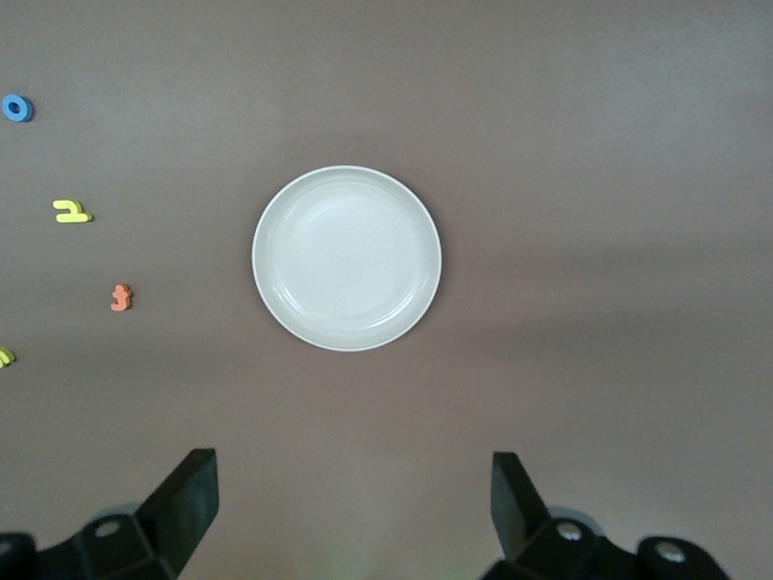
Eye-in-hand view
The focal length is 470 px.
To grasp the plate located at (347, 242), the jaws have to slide left.
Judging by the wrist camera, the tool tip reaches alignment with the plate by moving up.
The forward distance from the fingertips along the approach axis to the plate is 351 millimetres.
